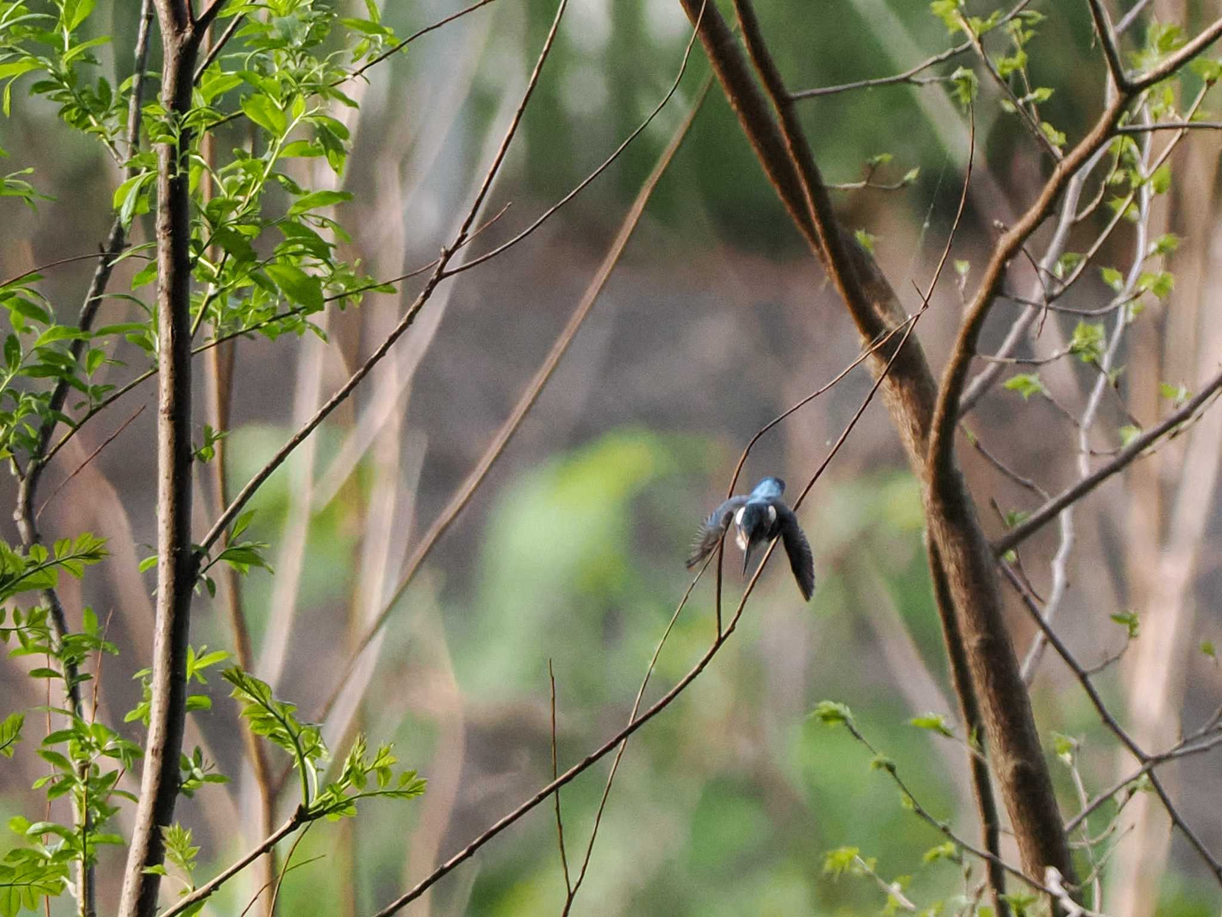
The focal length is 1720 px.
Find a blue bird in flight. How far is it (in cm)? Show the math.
Pixel: (759, 531)
Endpoints: (713, 514), (814, 559)
Span in the image = √((814 - 713)² + (559 - 514)²) = 111 px
Physical span ≈ 7.8 cm
Depth = focal length × physical span / span in the image = 1720 × 7.8 / 111 = 120.9 cm
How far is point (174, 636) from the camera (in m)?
1.125
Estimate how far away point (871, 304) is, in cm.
166.8
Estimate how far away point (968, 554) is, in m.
1.664
